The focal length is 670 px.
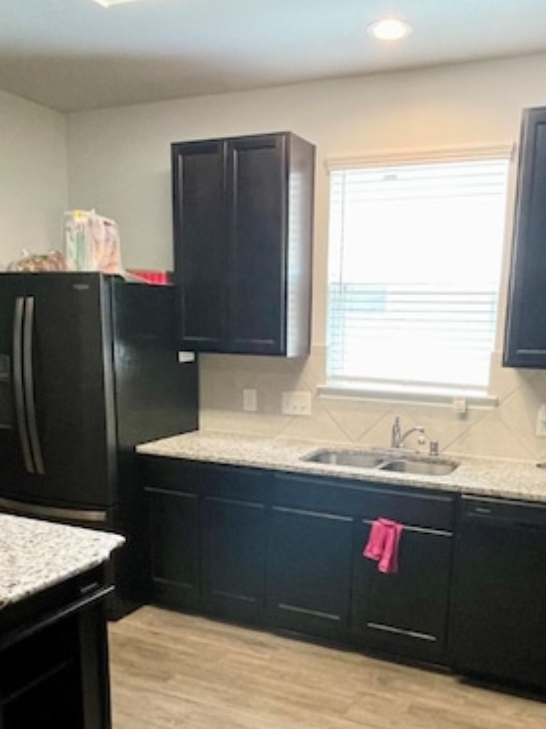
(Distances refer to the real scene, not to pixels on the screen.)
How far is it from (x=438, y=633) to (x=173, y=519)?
149 cm

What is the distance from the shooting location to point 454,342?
345cm

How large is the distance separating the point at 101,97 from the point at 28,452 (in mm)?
2098

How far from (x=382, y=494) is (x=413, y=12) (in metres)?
1.98

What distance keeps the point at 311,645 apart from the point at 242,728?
0.77 metres

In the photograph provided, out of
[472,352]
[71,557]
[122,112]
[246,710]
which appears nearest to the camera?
[71,557]

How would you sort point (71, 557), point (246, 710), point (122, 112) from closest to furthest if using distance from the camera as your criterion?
1. point (71, 557)
2. point (246, 710)
3. point (122, 112)

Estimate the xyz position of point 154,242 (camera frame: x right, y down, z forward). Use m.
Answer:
(-0.70, -0.68, 4.23)

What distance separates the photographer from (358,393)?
12.0ft

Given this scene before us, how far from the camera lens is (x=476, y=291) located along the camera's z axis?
11.1ft

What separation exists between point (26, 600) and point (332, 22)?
8.42 ft

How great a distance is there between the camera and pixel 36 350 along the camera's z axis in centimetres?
347

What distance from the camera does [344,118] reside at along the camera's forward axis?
12.2 ft

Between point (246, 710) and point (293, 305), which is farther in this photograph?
point (293, 305)

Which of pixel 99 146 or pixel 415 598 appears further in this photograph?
pixel 99 146

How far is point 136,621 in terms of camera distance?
11.2 ft

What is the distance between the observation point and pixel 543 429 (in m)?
3.19

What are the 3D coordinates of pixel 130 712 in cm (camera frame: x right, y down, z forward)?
(-58, 143, 258)

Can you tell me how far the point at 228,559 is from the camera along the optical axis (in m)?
3.34

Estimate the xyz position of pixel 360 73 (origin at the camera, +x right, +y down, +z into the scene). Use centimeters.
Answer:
(46, -142, 363)

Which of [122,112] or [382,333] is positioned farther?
[122,112]

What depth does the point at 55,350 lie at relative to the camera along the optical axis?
11.3 feet

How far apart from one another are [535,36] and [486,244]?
34.4 inches
